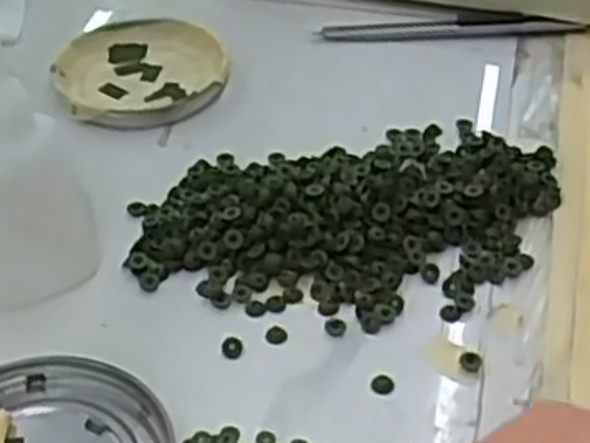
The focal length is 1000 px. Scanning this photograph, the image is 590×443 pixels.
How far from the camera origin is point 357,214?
0.371 metres

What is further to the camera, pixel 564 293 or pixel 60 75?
pixel 60 75

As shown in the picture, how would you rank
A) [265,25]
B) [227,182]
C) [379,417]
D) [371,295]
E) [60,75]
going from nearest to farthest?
[379,417]
[371,295]
[227,182]
[60,75]
[265,25]

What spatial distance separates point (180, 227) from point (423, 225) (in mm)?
91

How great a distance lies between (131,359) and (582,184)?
0.612 ft

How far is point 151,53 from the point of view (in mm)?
480

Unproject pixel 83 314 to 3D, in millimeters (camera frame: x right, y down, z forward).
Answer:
(-74, 32, 348)

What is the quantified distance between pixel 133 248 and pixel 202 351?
2.22 inches

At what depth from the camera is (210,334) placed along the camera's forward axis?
34.1 cm

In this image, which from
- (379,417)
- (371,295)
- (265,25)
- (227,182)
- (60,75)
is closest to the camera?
(379,417)

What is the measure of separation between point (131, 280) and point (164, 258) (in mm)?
14

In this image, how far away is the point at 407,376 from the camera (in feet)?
1.078

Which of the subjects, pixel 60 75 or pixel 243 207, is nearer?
pixel 243 207

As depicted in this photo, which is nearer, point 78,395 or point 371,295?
point 78,395

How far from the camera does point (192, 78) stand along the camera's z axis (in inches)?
18.12

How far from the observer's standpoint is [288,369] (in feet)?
1.090

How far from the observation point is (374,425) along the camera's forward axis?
31.5cm

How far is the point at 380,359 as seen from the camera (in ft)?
1.096

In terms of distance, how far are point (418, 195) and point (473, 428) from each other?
0.325 ft

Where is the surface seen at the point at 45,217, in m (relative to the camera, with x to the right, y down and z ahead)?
(-0.085, -0.001, 0.337)

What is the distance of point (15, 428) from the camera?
12.28 inches

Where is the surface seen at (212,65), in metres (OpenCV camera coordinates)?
(-0.039, -0.073, 0.462)

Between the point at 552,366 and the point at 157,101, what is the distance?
0.212 metres
